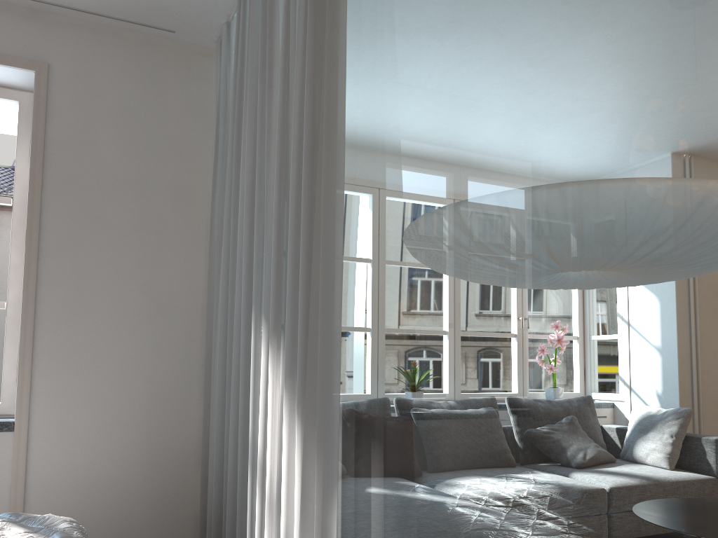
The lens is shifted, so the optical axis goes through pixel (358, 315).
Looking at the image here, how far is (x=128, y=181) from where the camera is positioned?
315 cm

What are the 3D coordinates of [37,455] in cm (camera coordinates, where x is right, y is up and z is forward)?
(-150, -65, 289)

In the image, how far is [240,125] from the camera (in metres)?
2.74

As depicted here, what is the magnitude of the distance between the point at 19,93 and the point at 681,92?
3312mm

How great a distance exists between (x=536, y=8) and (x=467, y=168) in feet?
1.02

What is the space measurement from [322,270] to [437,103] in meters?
0.52

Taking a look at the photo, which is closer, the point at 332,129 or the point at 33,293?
the point at 332,129

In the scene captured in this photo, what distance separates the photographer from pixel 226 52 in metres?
3.07

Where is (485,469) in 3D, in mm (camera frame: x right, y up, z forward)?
(238, -291, 1168)

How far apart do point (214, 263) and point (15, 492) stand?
139cm

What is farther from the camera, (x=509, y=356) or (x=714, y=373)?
(x=509, y=356)

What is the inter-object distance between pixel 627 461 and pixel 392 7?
4.24 ft

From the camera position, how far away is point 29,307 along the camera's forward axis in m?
2.91

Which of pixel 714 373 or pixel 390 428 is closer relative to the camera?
pixel 714 373

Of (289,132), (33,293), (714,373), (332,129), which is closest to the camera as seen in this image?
(714,373)

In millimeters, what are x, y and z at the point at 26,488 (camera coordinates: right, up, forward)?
(-1534, -799, 2860)

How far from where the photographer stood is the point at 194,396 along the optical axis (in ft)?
10.5

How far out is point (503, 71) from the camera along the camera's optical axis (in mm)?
1175

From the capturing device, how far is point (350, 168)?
1.83 metres

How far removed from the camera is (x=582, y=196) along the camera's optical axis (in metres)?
0.97

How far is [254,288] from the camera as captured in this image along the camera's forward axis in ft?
7.38

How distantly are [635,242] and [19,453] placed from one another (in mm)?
2870

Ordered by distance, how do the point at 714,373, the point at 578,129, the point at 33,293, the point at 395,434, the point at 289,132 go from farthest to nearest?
the point at 33,293 → the point at 289,132 → the point at 395,434 → the point at 578,129 → the point at 714,373
